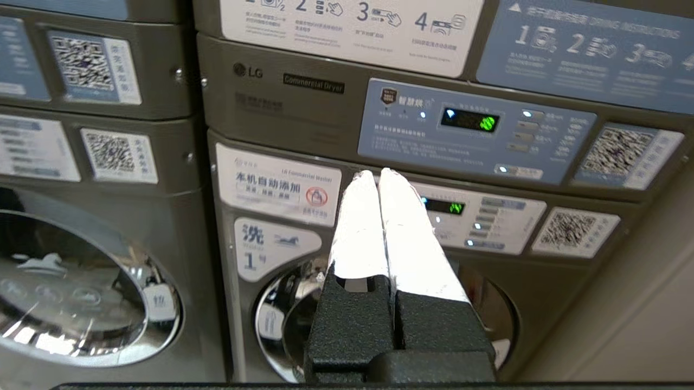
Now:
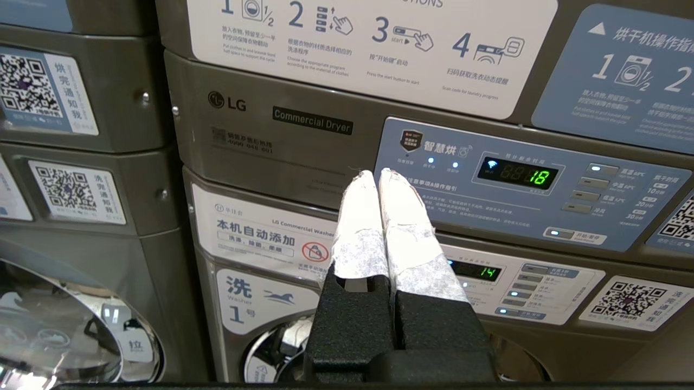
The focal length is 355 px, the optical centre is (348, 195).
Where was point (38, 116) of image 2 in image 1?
[94, 90]
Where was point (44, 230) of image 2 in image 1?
[89, 191]
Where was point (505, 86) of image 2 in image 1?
[455, 51]
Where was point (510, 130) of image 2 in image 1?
[461, 86]
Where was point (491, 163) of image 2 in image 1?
[450, 113]
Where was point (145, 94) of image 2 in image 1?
[178, 70]
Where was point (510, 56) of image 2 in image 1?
[456, 29]
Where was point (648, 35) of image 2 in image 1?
[549, 11]
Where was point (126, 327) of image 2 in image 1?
[148, 283]
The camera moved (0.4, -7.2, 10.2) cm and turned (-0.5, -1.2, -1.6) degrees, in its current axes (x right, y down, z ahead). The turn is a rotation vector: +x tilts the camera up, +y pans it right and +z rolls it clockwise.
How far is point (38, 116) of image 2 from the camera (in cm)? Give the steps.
Same point in image 1: (94, 90)
Lens distortion: small
With the camera's turn undone = (94, 90) rotated by (0.5, 1.2, 1.6) degrees = (107, 81)
Parallax in x = 107 − 38 = 69 px
Pixels from centre = 107 − 348 = -241 px
Depth = (focal length × move right − pixels from centre × move ahead) / parallax = (355 × 0.4 − (-241) × 10.2) / 69 = (142 − (-2458.2)) / 69 = 2600.2 / 69 = 37.7 cm
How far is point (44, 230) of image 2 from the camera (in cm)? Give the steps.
Same point in image 1: (89, 191)
Lens distortion: small
With the camera's turn undone = (89, 191) rotated by (0.5, 1.2, 1.6) degrees = (100, 181)
Parallax in x = 100 − 44 = 56 px
Pixels from centre = 100 − 348 = -248 px
Depth = (focal length × move right − pixels from centre × move ahead) / parallax = (355 × 0.4 − (-248) × 10.2) / 56 = (142 − (-2529.6)) / 56 = 2671.6 / 56 = 47.7 cm
